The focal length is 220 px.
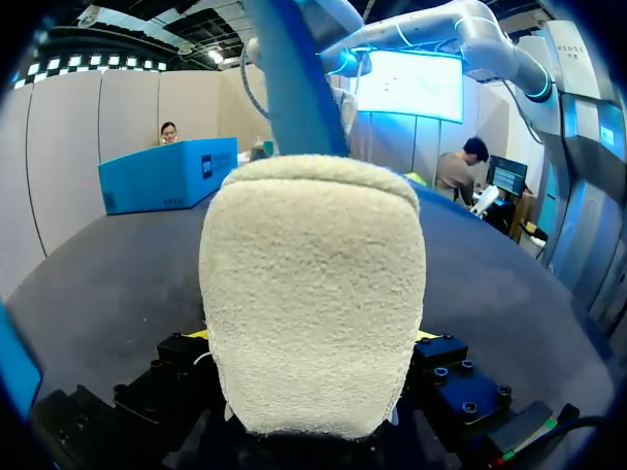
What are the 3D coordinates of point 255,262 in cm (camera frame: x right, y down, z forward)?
(-1.2, 0.6, 4.3)

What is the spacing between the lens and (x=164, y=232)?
0.968 ft

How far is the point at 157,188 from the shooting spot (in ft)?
1.21

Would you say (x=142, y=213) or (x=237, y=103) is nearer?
(x=142, y=213)

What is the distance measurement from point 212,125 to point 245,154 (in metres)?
0.93

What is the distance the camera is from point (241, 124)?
2260 mm

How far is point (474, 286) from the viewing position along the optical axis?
189mm

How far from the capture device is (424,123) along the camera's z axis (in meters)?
1.81

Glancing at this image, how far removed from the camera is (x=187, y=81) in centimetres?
175.8

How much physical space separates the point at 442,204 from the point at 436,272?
33.7cm

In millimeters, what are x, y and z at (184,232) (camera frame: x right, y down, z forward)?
(-200, -5, 295)

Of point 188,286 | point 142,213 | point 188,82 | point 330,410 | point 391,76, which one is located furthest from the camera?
point 188,82

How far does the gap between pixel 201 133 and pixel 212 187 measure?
228.4 cm

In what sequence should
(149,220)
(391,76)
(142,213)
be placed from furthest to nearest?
(391,76)
(142,213)
(149,220)

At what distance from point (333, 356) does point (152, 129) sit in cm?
269.3

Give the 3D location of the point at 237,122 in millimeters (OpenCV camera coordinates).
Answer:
(-905, -1359, 2256)

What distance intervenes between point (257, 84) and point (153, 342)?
2.71 metres

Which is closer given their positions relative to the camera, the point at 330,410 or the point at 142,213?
the point at 330,410

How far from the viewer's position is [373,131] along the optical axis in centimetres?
200.7

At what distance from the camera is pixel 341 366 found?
0.04 meters

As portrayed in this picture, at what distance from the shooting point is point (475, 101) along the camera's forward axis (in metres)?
1.63

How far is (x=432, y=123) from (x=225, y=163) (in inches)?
82.68
